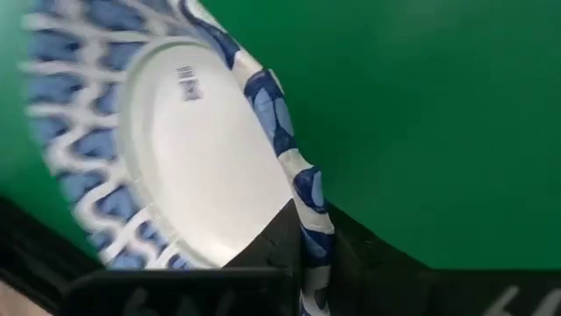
### Say whether the spot at pixel (510, 224) is located less than 10 in from the camera that shot this. Yes or no?
yes

### what depth is the spot at pixel (413, 160) at
6.8 in

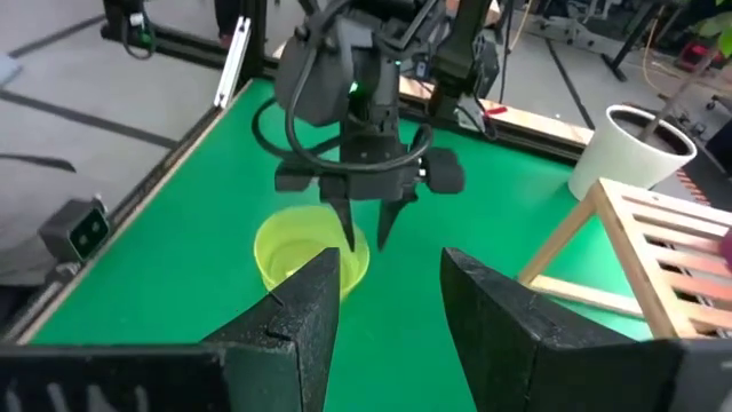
### Say whether the spot at pixel (228, 98) is located less than 40 in from the camera that shot this. Yes or no?
yes

### what depth is the spot at pixel (585, 294) at
19.1 in

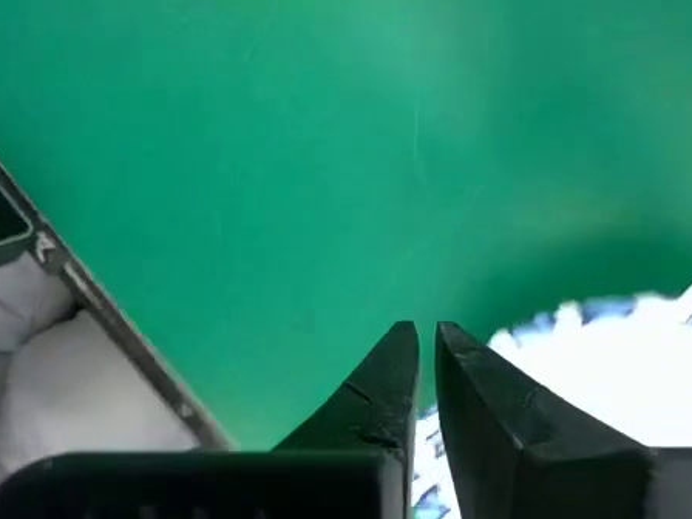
### Say whether the spot at pixel (388, 291) is located less than 20 in from the camera that shot this. Yes or no?
yes

### what depth is the spot at pixel (121, 376) at
14.6 in

